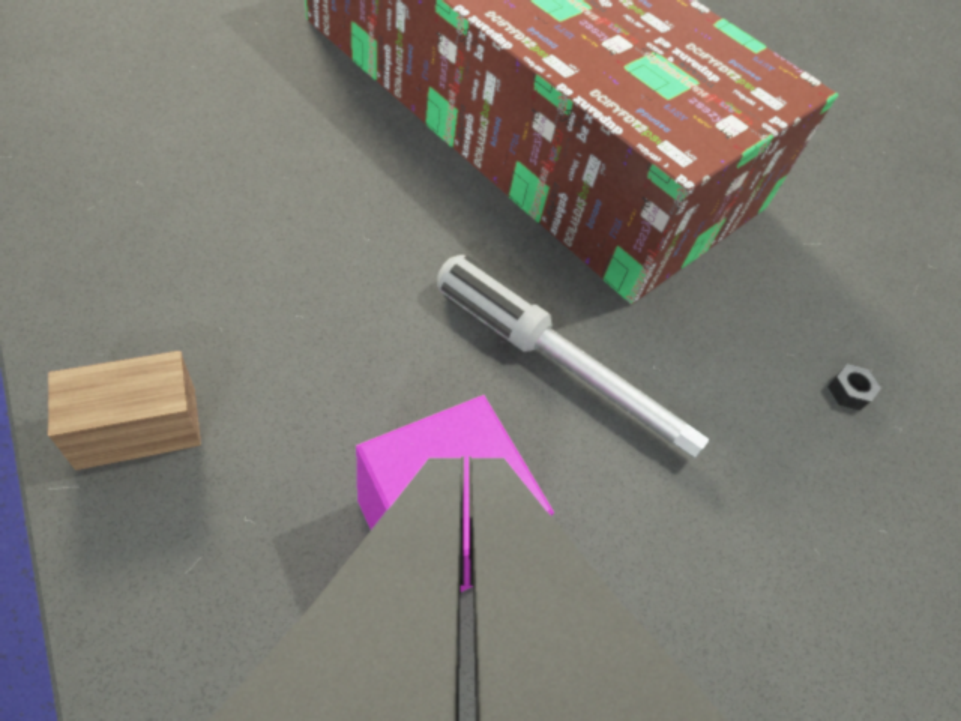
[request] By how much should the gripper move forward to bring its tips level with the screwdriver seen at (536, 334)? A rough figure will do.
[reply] Around 6 inches to go.
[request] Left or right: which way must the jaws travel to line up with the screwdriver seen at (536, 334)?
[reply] That's right.
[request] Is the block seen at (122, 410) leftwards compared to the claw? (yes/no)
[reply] yes
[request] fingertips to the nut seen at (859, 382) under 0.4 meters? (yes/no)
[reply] yes
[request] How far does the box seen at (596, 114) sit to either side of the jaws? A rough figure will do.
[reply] Something like 2 inches to the right.
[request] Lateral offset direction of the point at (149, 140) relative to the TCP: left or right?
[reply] I'm going with left.
